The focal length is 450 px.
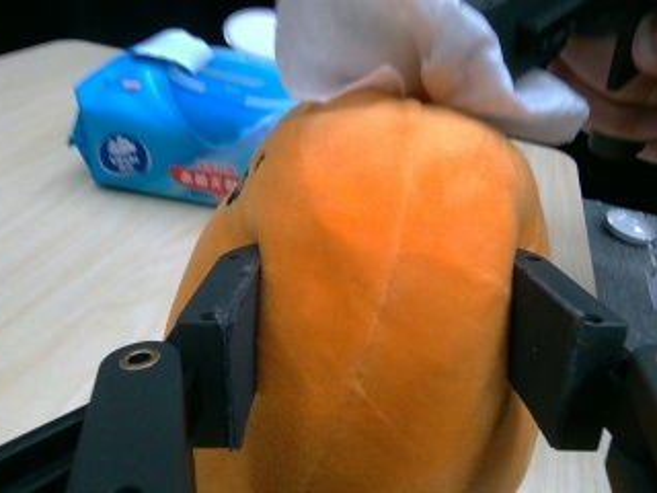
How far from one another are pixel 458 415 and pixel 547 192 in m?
0.331

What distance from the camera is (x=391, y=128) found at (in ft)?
0.281

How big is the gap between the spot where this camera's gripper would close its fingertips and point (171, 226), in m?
0.205

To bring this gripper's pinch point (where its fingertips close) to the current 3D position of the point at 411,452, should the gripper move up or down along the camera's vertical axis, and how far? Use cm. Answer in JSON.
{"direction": "down", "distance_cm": 2.8}

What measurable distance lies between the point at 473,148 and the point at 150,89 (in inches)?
9.81

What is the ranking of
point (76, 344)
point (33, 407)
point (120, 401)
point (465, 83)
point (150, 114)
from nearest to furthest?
1. point (120, 401)
2. point (465, 83)
3. point (33, 407)
4. point (76, 344)
5. point (150, 114)

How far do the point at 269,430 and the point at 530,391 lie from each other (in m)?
0.047

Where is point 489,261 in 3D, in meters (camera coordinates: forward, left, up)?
(0.081, -0.030, -0.003)

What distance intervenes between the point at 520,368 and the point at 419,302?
0.023 meters

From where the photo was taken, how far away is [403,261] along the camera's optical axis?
3.10 inches

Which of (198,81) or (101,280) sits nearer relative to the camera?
(101,280)

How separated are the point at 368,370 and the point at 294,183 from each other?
37 mm

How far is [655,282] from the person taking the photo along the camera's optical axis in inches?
50.84

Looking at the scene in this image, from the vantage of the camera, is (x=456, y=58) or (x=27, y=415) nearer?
(x=456, y=58)

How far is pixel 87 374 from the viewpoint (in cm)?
20.1

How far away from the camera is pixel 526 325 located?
3.14 inches

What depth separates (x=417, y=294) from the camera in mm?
78

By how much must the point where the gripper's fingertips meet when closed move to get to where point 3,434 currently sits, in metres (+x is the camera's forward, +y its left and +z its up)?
(0.064, 0.141, -0.067)

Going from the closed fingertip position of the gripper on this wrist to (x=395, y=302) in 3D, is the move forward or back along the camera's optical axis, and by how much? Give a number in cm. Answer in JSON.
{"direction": "back", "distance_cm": 3.5}

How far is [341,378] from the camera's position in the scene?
0.077m

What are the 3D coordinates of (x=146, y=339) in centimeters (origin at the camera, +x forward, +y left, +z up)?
(21.7, 8.8, -4.5)

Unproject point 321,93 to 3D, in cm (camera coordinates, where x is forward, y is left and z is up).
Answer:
(10.2, 0.2, 3.5)

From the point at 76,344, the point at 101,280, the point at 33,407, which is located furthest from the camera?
the point at 101,280

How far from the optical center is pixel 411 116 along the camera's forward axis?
8.7 centimetres

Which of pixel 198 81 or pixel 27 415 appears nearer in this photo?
pixel 27 415

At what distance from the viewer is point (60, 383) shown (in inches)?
7.74
